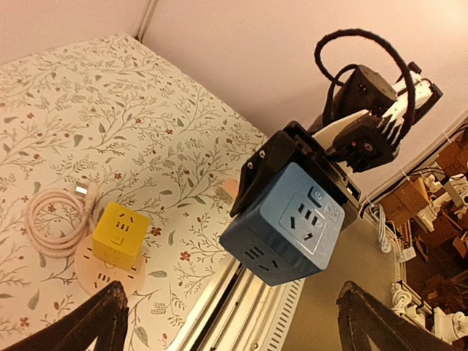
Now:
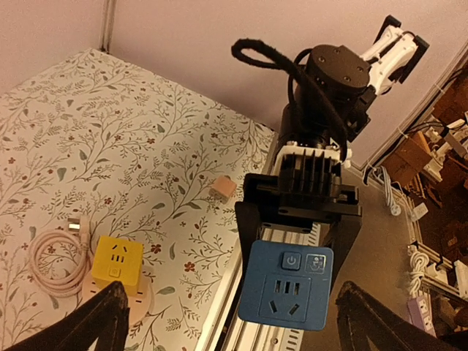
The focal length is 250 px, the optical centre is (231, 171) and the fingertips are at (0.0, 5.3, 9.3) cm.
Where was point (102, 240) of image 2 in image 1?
[110, 206]
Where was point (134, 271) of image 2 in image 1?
[136, 243]
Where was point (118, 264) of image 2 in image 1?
[122, 232]
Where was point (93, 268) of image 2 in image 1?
[94, 231]
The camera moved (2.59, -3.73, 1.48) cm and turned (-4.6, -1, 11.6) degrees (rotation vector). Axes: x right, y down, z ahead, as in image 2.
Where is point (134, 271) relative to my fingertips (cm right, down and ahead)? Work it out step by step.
Same point in image 1: (136, 243)
Lens distortion: too large to triangulate
Depth by eye ≈ 27.1 cm
Right of the camera ≈ -11.8 cm
Down from the camera ≈ 12.1 cm
Offset = (right, down, depth) - fingertips = (-11.8, 12.1, 27.1) - (0.0, 5.3, 9.3) = (-11.8, 6.8, 17.8) cm
Would closing now pinch that exact spot? no
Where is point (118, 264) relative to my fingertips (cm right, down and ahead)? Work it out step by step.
Same point in image 1: (122, 232)
Lens distortion: too large to triangulate
Depth by eye ≈ 26.9 cm
Right of the camera ≈ -13.8 cm
Down from the camera ≈ 11.3 cm
Offset = (right, down, depth) - fingertips = (-13.8, 11.3, 26.9) - (0.0, 5.3, 9.3) = (-13.8, 6.0, 17.6) cm
Would closing now pinch that exact spot? no
